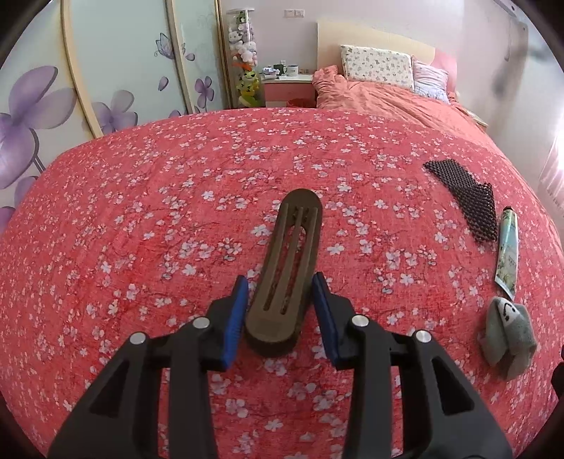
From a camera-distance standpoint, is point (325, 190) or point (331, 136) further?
point (331, 136)

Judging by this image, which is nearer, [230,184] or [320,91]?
[230,184]

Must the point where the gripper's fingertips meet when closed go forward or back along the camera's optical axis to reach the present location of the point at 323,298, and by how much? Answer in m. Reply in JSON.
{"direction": "back", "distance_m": 0.036}

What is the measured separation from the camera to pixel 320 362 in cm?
10.1

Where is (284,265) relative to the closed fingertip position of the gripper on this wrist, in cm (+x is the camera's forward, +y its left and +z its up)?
(-0.6, -0.2, 1.5)

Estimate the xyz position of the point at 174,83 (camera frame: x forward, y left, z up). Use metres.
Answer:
(1.007, 0.665, 0.915)

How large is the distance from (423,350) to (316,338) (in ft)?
0.212

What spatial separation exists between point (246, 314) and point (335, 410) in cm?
7.3

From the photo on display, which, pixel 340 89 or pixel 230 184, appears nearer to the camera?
pixel 230 184

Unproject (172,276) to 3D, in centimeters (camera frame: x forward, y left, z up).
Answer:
(13.4, 7.5, -3.2)

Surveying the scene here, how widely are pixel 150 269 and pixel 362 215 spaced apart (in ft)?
0.548

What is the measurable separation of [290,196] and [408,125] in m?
0.290

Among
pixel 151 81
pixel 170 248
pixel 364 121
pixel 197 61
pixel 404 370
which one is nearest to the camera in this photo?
pixel 404 370

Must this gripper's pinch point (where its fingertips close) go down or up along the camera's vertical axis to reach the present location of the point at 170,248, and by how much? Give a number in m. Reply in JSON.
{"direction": "up", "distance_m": 0.022}

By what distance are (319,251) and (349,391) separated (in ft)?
0.301

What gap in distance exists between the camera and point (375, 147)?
232 mm

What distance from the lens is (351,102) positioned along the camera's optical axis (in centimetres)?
101.4

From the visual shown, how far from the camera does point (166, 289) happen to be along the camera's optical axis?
0.420ft

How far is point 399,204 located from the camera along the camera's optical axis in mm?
171

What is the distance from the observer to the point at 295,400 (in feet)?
0.287

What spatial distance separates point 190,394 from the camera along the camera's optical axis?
44 mm

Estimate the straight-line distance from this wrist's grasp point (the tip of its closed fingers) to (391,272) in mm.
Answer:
75

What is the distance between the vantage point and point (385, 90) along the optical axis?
125.4 cm

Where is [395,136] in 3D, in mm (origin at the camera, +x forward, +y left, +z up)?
(257, -161, 134)

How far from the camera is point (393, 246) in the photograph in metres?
0.145

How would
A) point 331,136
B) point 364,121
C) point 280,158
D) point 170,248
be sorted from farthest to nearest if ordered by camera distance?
point 364,121
point 331,136
point 280,158
point 170,248

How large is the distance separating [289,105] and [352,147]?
1587mm
